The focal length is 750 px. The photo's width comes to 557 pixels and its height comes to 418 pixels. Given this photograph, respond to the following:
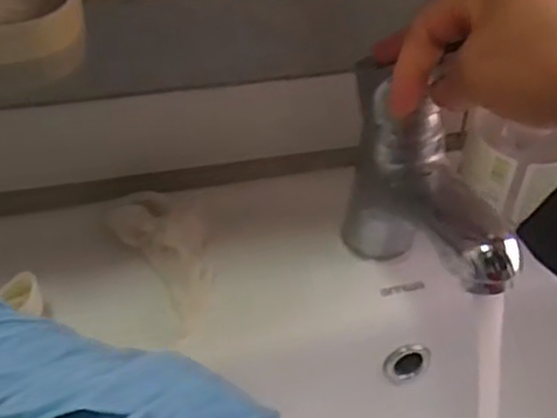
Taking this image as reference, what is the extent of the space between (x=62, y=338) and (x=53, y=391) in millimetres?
19

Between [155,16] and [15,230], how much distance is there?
178 mm

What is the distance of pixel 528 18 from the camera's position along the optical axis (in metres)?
0.28

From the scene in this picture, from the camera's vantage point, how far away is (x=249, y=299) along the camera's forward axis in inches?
17.36

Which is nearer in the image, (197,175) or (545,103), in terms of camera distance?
(545,103)

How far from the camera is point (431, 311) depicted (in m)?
0.46

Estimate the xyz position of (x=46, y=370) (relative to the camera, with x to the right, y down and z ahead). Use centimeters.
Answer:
(-5.6, 3.9, 18.3)

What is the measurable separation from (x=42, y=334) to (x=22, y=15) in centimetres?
15.3

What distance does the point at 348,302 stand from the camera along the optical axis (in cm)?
45.5

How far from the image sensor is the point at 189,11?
42.0 cm

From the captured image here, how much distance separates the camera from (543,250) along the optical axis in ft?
0.82

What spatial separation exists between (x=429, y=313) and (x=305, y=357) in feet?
0.26

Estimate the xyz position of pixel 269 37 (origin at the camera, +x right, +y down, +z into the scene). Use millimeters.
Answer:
(-6, -102, 446)

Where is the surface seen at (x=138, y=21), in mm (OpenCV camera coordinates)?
(-76, -102, 414)

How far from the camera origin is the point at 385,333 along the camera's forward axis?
457 millimetres

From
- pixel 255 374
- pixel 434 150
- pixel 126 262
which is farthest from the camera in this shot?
pixel 126 262

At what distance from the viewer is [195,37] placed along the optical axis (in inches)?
17.14

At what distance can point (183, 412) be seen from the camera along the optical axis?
196 mm

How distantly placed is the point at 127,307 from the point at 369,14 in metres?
0.22

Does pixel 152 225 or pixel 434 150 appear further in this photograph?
pixel 152 225

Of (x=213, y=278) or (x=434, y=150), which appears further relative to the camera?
(x=213, y=278)

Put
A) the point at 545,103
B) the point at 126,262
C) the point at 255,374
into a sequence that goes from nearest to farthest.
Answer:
the point at 545,103
the point at 255,374
the point at 126,262

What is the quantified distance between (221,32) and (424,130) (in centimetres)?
13.3
